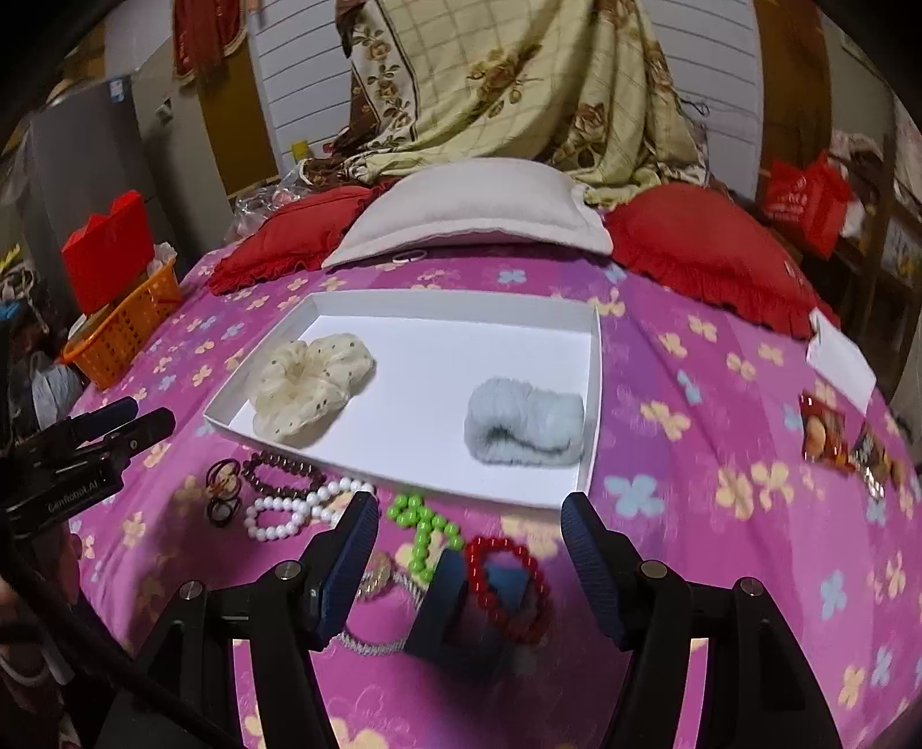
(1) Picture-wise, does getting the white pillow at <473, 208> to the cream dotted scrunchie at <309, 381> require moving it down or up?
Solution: Down.
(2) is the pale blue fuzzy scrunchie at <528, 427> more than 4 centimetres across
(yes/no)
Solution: Yes.
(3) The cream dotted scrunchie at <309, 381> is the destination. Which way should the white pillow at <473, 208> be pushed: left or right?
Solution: Left.
